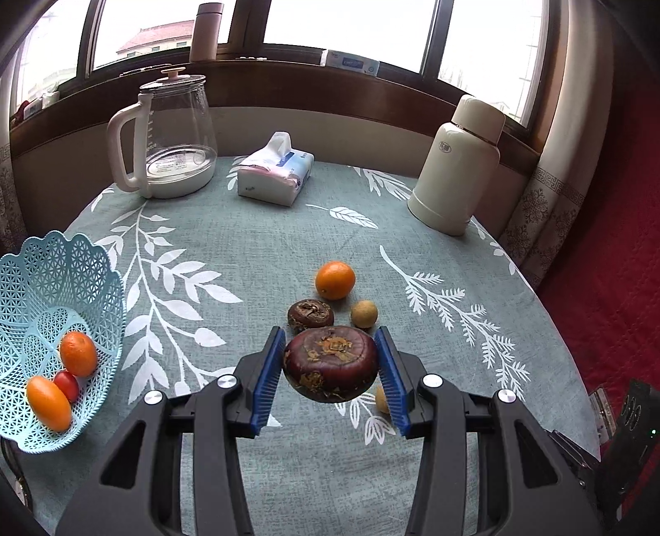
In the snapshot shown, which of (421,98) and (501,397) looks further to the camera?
(421,98)

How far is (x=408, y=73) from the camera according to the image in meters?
0.571

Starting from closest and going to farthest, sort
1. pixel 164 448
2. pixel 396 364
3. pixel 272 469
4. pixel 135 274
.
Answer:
1. pixel 164 448
2. pixel 396 364
3. pixel 272 469
4. pixel 135 274

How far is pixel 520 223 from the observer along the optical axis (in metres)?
0.785

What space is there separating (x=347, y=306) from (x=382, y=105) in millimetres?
523

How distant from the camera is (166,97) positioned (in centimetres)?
24.5

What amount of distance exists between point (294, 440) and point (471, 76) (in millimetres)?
1014

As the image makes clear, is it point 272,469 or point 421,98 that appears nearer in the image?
point 272,469

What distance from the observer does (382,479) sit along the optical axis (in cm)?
13.9

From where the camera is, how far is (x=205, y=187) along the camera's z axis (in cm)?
37.9

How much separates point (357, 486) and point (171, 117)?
1.577ft

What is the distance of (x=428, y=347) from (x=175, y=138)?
0.449 m

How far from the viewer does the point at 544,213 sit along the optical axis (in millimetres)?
671

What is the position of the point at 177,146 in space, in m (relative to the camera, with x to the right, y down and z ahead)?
(-0.242, -0.194, 0.319)

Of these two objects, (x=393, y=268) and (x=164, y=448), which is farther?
(x=393, y=268)

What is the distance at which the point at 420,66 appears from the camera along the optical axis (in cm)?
56.6

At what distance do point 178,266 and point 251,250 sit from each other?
0.087 metres

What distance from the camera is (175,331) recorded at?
0.194 m

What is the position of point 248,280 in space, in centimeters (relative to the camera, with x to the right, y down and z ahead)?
(-8.4, 1.3, 25.5)

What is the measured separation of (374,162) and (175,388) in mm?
637

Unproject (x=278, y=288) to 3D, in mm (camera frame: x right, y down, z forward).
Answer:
(-53, 21, 256)

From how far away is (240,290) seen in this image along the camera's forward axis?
0.243 metres

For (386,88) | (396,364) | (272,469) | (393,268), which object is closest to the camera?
(396,364)
